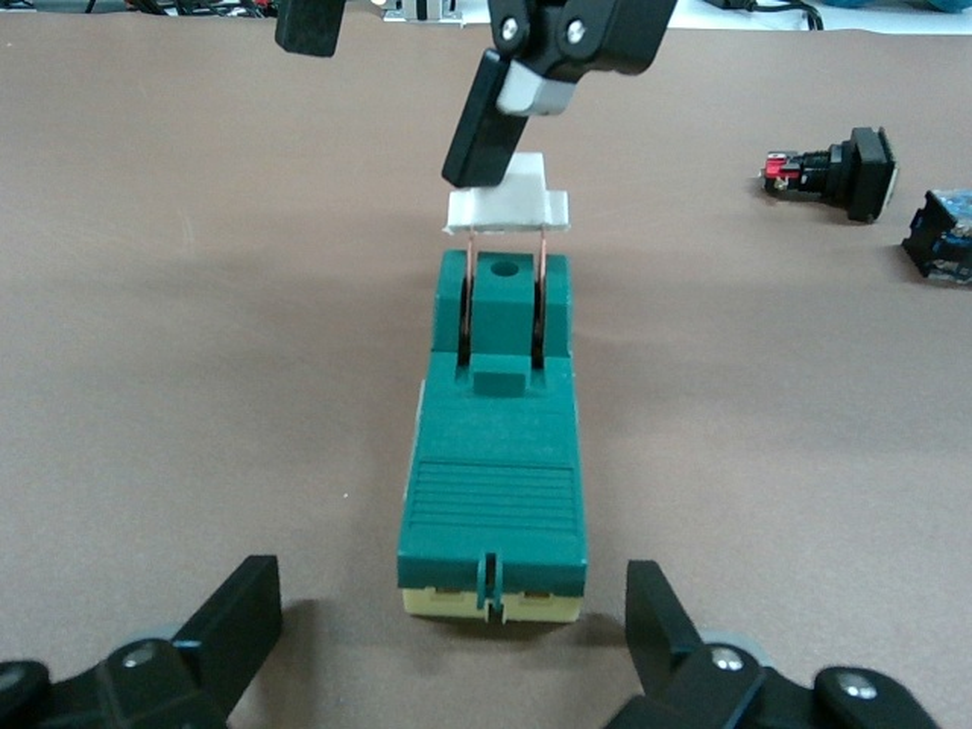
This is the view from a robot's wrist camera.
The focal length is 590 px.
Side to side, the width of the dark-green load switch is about 42 millimetres.
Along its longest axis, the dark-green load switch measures 107 millimetres.
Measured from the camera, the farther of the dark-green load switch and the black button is the black button.
